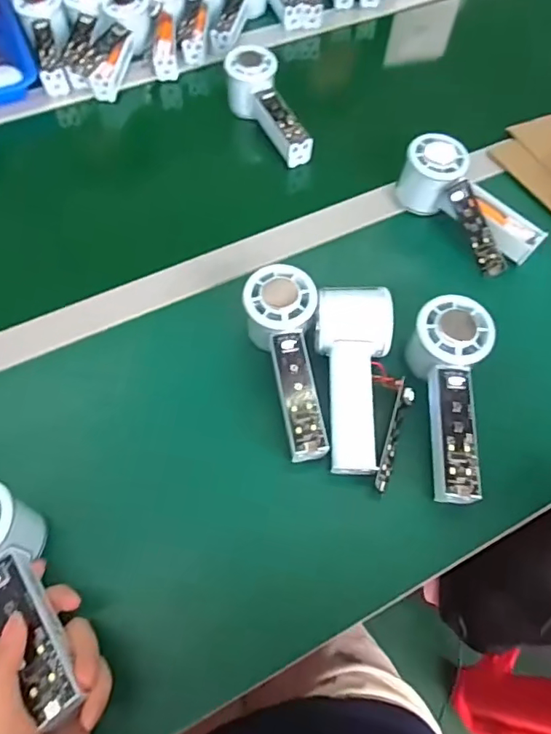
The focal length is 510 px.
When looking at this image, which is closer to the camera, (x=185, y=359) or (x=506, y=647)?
(x=185, y=359)

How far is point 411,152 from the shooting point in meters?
0.481

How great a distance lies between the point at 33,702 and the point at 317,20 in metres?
0.786

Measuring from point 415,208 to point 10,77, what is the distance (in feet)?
1.671

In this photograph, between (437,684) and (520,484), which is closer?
(520,484)

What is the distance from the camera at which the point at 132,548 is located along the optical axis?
392 millimetres

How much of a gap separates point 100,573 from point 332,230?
381 millimetres

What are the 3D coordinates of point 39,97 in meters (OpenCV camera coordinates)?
(-0.296, -0.339, 0.622)

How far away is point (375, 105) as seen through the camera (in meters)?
1.225

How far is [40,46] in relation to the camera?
0.600 meters

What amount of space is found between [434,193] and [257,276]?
0.213 meters

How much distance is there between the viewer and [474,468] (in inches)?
14.34

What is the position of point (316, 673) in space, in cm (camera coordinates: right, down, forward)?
(3.9, 29.2, 50.3)

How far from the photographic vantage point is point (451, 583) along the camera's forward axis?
930 mm

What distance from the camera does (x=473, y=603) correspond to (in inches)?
35.15

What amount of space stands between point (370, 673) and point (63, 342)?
0.414 m

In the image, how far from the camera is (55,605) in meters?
0.333

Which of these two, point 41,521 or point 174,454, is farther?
point 174,454

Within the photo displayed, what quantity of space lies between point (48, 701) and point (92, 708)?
24mm

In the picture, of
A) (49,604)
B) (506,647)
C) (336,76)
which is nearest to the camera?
(49,604)

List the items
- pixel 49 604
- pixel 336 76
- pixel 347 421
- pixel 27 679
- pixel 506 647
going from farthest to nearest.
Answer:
pixel 336 76, pixel 506 647, pixel 347 421, pixel 49 604, pixel 27 679

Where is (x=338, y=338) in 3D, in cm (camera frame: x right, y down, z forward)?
(5.1, -2.4, 41.2)

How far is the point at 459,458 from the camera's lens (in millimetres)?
367
